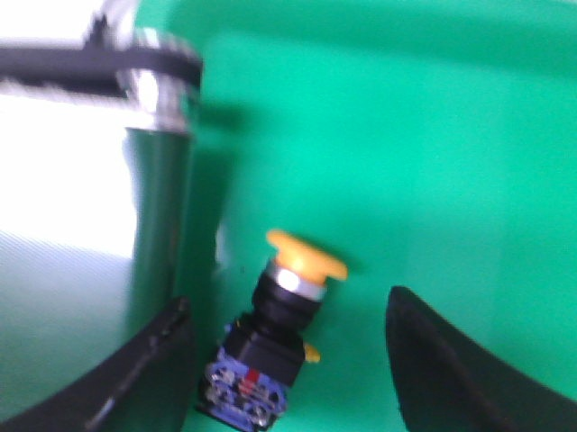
> Which way in the frame, right or left, does the green belt near (406, 135) need to be nudged to align with the gripper?
left
> Along the image's horizontal axis, which side of the metal rail near (160, 97) do the jaws fall on?
right
> Measured against the green belt near (406, 135), does the button near (275, 337) sit left or right in the frame?
left
> Imagine the robot picked up the green belt near (406, 135) and placed it at the metal rail near (160, 97). Would it have moved the object closer to the camera or farther from the camera?
closer
> For the green belt near (406, 135) to reach the button near (275, 337), which vertical direction in the image does it need to move?
down
> With respect to the picture, does the metal rail near (160, 97) head down or up to reach the button near (275, 337)?
down
